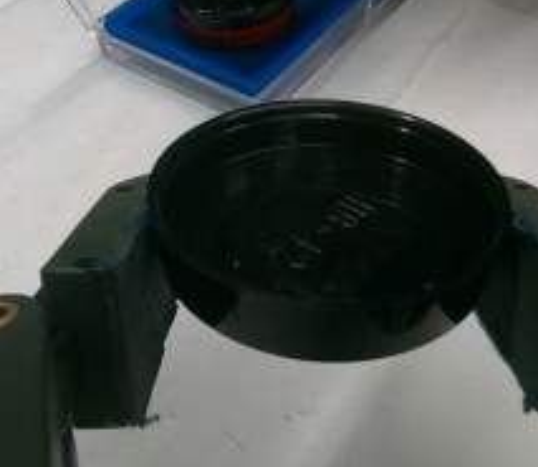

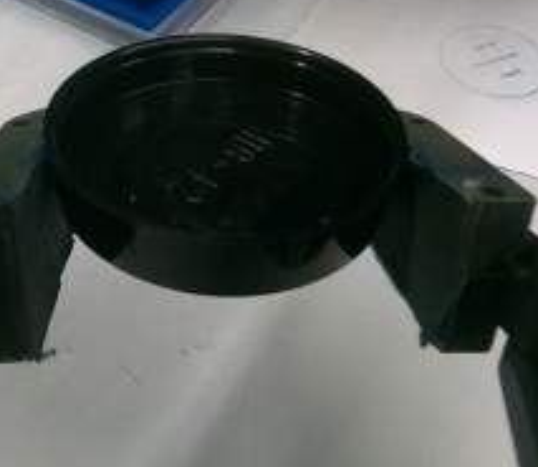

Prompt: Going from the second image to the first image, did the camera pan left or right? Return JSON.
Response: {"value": "left"}

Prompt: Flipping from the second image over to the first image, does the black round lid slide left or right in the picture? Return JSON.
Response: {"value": "right"}

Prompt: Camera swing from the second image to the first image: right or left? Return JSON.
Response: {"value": "left"}

